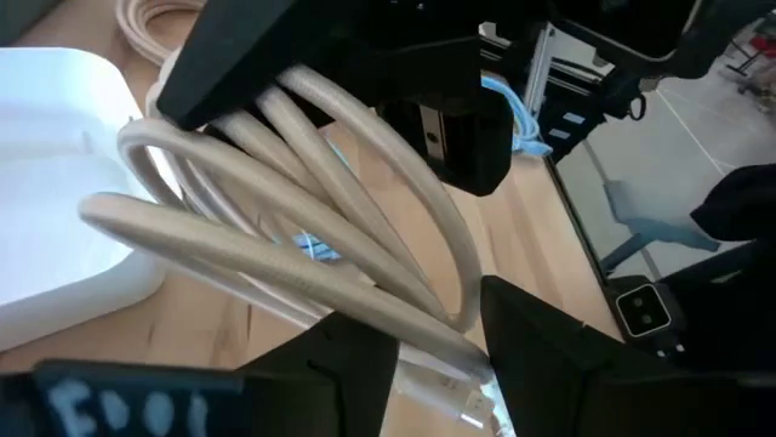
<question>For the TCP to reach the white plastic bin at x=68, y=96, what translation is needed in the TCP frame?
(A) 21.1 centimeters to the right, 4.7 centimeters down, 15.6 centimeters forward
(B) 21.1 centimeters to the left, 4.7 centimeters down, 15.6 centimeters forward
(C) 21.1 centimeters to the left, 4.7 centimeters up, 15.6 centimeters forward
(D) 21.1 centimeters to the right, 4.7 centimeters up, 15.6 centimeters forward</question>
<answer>C</answer>
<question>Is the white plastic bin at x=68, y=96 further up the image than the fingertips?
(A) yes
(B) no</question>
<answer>A</answer>
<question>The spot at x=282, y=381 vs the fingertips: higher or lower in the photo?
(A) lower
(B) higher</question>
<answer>A</answer>
